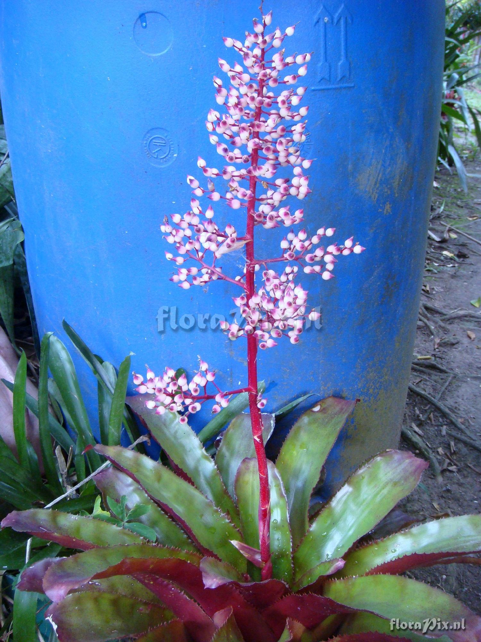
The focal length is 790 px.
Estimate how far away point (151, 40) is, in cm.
98.8
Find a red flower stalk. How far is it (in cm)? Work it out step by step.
Location: (254, 194)
Endpoints: (262, 575), (270, 13)
Size in pixels = sqrt((270 - 262)^2 + (575 - 13)^2) = 562 px
Real size ≈ 59.1 cm
Depth = focal length * real size / size in pixels = 790 * 59.1 / 562 = 83.1 cm
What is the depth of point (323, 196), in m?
1.05
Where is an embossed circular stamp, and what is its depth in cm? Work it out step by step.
Location: (152, 33)
Endpoints: (147, 11), (158, 55)
Size in pixels = sqrt((158 - 147)^2 + (55 - 11)^2) = 45 px
Real size ≈ 5.7 cm
Depth = focal length * real size / size in pixels = 790 * 5.7 / 45 = 100.1 cm
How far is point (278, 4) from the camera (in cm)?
96.1
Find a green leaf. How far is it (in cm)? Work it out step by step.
Location: (44, 418)
Endpoints: (44, 335), (57, 494)
Size in pixels = sqrt((57 - 44)^2 + (494 - 335)^2) = 160 px
Real size ≈ 23.9 cm
Depth = focal length * real size / size in pixels = 790 * 23.9 / 160 = 118.0 cm
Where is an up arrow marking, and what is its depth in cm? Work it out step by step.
Location: (343, 42)
Endpoints: (343, 4), (343, 77)
Size in pixels = 77 - 4 = 73 px
Real size ≈ 9.4 cm
Depth = focal length * real size / size in pixels = 790 * 9.4 / 73 = 101.7 cm
